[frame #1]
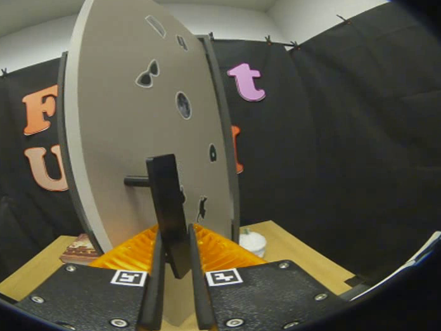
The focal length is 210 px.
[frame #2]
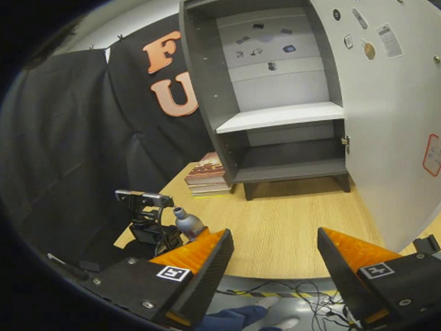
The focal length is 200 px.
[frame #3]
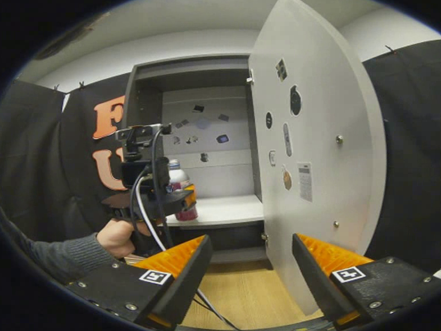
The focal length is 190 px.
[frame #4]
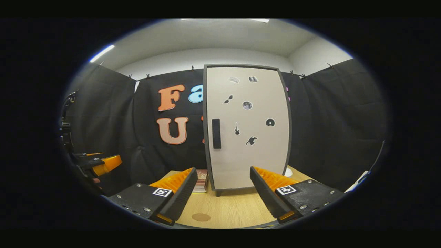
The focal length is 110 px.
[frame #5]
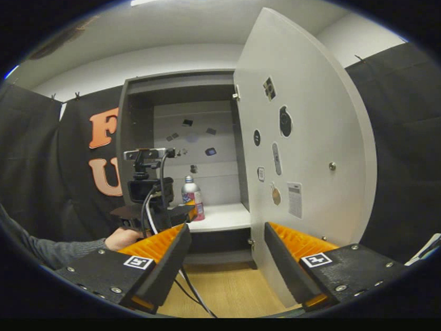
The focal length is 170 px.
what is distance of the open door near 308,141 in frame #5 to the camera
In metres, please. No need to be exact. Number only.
0.18
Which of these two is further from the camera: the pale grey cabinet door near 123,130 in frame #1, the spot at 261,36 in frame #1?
spot at 261,36 in frame #1
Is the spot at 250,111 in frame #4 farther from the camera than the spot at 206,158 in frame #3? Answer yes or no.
no
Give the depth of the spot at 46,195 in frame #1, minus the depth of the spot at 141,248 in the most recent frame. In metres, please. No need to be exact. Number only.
0.60
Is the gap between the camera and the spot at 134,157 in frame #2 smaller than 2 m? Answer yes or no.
yes
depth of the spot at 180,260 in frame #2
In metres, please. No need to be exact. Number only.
0.10
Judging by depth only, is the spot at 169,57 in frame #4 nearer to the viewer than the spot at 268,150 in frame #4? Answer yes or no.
no
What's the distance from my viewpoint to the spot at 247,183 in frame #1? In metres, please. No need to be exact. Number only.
1.04
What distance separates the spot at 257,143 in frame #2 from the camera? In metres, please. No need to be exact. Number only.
0.98
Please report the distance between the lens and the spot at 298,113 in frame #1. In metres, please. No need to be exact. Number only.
1.11
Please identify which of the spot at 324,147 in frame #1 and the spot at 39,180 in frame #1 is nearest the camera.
spot at 39,180 in frame #1
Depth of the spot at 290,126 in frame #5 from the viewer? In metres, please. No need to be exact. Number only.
0.21
